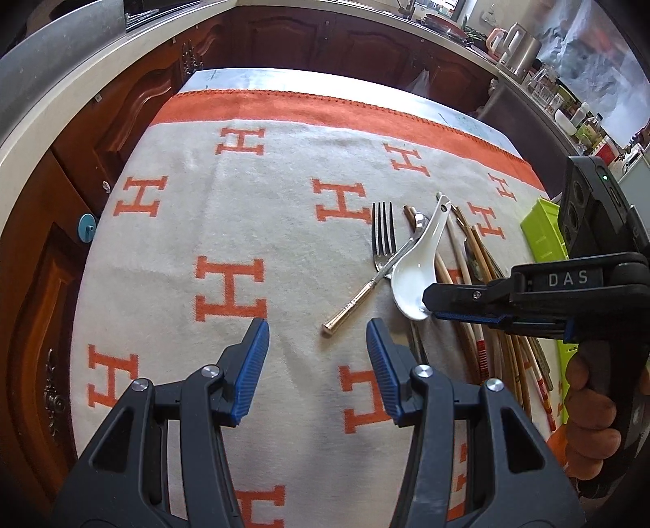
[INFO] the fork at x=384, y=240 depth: 19.0 cm
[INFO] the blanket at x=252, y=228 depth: 17.6 cm
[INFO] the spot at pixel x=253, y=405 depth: 12.3 cm
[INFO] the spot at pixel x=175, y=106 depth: 23.3 cm
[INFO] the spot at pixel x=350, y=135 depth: 25.0 cm
